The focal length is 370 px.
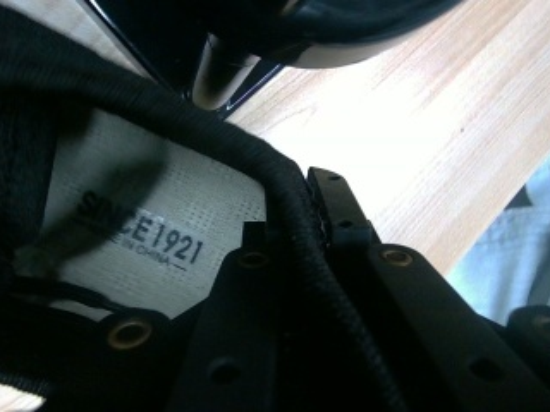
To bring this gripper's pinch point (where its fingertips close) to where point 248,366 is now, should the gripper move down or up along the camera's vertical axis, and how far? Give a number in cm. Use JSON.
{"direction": "down", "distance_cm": 2.8}

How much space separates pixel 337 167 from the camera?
19.4cm

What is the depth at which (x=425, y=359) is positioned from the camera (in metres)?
0.06

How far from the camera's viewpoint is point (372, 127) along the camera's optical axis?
0.20 metres

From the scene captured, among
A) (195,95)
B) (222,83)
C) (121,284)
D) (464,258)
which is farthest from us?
(464,258)

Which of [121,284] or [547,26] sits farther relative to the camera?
[547,26]

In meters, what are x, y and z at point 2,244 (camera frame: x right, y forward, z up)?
(-0.103, 0.140, -0.015)

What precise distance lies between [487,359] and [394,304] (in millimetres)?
16

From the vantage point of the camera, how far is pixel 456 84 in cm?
21.5

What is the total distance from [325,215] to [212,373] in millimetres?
51

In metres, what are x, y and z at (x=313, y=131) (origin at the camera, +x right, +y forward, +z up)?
(0.020, 0.190, 0.038)

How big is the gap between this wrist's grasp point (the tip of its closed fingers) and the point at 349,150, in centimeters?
9.8

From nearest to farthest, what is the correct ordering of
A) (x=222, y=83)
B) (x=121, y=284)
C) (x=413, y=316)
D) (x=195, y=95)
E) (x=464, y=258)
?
1. (x=413, y=316)
2. (x=222, y=83)
3. (x=195, y=95)
4. (x=121, y=284)
5. (x=464, y=258)

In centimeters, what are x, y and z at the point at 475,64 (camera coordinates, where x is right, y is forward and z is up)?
(11.8, 21.8, 8.4)

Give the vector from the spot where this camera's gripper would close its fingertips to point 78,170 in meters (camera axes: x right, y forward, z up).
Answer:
(-0.084, 0.042, 0.010)

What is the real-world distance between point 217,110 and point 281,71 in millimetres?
45

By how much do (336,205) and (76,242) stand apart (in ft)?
0.38

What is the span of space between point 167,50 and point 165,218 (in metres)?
0.07

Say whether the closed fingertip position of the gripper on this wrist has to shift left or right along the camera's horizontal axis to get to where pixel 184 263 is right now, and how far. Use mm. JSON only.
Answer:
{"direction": "left", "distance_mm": 43}

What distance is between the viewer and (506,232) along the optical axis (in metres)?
0.30

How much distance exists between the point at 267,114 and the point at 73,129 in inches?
3.35

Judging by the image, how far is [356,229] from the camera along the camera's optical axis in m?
0.09

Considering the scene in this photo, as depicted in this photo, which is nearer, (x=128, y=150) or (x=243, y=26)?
(x=243, y=26)

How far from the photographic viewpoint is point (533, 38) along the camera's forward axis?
231 millimetres

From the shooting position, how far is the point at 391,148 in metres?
0.20

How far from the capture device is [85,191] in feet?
0.50

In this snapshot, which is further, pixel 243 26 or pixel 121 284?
pixel 121 284
